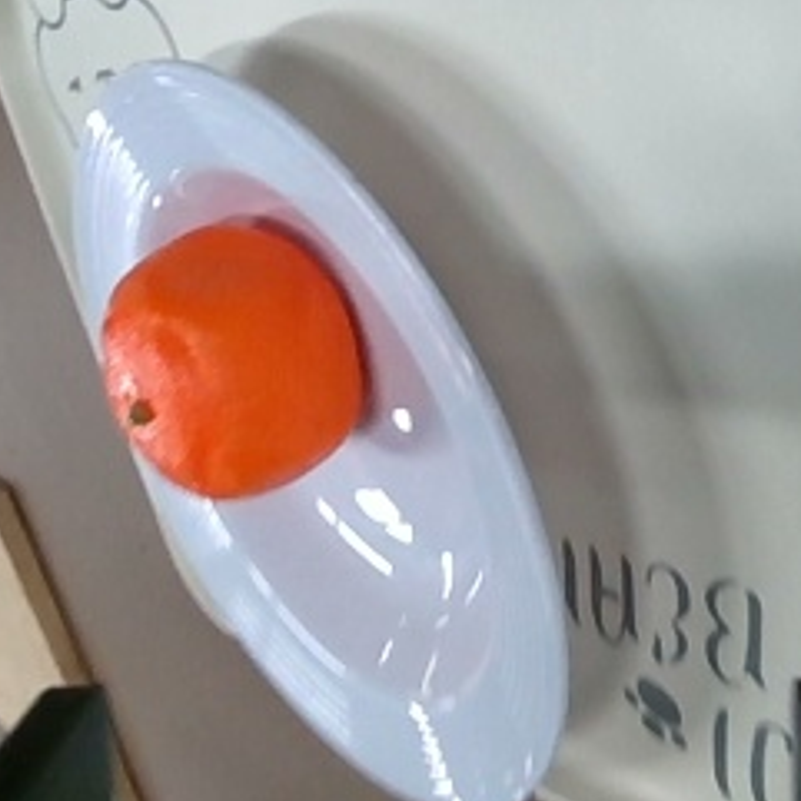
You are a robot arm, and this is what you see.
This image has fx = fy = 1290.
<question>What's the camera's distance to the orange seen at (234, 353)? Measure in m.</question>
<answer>0.330</answer>
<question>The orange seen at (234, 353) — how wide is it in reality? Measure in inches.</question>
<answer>2.7</answer>
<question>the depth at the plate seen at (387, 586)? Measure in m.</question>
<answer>0.411</answer>
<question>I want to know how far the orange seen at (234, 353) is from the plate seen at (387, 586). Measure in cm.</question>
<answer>11.9</answer>
